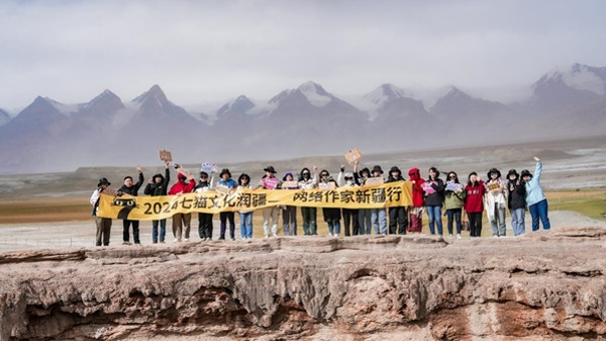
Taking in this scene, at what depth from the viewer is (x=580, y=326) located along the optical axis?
11727 mm

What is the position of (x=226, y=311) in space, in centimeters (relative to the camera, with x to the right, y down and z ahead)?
(-139, 256, 1234)

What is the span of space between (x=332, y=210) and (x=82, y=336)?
274 inches

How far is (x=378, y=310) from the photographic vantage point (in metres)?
12.2

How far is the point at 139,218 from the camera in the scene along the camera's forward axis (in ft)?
53.8

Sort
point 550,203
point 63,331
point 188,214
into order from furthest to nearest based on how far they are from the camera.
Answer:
1. point 550,203
2. point 188,214
3. point 63,331

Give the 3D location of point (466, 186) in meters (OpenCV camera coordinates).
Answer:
(3.99, 0.40, 16.55)

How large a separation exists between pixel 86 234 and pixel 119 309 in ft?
66.7

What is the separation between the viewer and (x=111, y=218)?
1616 cm

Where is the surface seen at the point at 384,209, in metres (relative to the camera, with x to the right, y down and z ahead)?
(2.01, 0.97, 16.69)

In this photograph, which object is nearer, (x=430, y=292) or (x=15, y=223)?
(x=430, y=292)

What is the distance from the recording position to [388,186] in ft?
54.0

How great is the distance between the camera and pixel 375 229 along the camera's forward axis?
17.2 metres

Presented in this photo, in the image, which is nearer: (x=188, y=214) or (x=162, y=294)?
(x=162, y=294)

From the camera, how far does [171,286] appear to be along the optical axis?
1209 centimetres

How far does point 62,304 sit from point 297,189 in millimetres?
6601

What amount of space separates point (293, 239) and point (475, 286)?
369 cm

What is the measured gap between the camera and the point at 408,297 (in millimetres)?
12094

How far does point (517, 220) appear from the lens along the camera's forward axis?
1623 cm

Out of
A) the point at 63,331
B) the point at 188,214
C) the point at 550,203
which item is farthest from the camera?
the point at 550,203

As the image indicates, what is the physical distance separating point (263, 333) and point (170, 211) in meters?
4.98

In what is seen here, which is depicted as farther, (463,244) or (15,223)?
(15,223)

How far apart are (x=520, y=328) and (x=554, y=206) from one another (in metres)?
21.2
